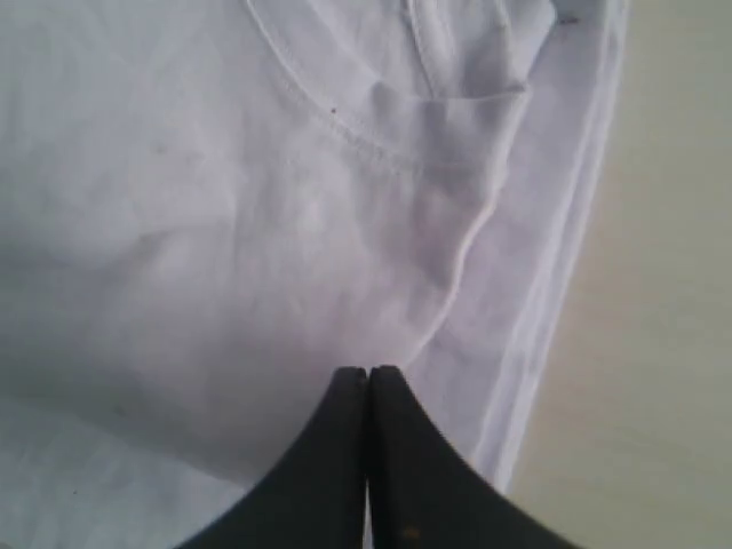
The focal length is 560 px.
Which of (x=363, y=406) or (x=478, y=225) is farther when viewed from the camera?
(x=478, y=225)

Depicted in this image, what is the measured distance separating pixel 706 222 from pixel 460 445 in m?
0.093

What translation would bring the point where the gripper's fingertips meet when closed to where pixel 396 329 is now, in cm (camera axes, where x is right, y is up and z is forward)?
(0.8, 1.0, 5.6)

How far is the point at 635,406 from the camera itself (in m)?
0.156

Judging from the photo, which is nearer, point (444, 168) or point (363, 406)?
point (363, 406)

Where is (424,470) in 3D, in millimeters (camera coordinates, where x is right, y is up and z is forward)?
(8, -30, 78)

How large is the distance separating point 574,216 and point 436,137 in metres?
0.047

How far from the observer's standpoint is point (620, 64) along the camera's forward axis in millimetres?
162

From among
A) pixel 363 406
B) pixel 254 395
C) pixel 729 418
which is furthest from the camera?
pixel 254 395

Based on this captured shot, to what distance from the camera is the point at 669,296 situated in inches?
6.07

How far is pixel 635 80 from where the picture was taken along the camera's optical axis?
161 mm

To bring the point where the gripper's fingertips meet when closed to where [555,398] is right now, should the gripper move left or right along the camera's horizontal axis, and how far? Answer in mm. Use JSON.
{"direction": "right", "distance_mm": 53}

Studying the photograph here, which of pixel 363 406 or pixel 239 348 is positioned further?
pixel 239 348

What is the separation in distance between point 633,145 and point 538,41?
4.2cm

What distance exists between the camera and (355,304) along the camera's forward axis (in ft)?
0.591

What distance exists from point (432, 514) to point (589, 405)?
0.108 metres

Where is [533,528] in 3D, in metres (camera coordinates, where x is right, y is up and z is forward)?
(0.019, -0.031, 0.064)

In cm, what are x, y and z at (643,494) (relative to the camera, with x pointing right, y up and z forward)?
(7.5, -6.5, 15.4)

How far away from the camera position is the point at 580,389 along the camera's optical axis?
0.527ft

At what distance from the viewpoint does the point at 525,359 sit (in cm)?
16.6

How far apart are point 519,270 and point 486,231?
0.050 feet

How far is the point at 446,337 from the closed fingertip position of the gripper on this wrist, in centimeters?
6.0

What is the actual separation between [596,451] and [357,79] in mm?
131

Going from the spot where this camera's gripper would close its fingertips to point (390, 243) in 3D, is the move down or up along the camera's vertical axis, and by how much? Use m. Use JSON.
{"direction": "up", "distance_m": 0.037}

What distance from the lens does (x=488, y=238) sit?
172 mm

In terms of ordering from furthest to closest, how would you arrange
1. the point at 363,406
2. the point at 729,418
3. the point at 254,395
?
the point at 254,395, the point at 729,418, the point at 363,406

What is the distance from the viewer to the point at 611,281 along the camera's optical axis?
0.523 ft
